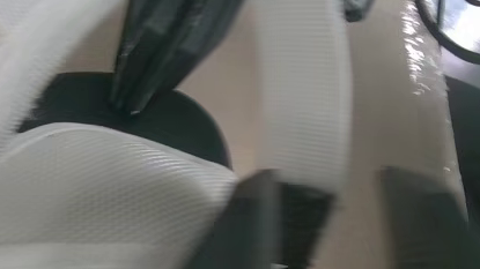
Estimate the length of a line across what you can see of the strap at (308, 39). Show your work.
True span ≈ 1.9 cm
Opposite edges: (257, 45), (346, 35)
Span in pixels = √((346 - 257)² + (45 - 35)²) = 90 px
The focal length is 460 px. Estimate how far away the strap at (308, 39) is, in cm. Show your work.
Depth = focal length × true span / span in pixels = 460 × 1.9 / 90 = 9.7 cm
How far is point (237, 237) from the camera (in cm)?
7.2
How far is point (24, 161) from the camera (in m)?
0.096
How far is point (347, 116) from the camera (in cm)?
9.3
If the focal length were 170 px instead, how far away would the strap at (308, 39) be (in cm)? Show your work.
Depth = focal length × true span / span in pixels = 170 × 1.9 / 90 = 3.6 cm
